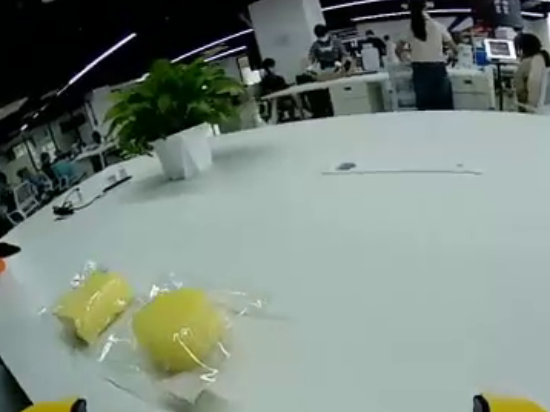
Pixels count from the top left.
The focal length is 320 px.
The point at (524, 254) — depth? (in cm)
~26.2 cm
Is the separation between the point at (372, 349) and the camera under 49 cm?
yep
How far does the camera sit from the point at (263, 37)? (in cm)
~537.0 cm
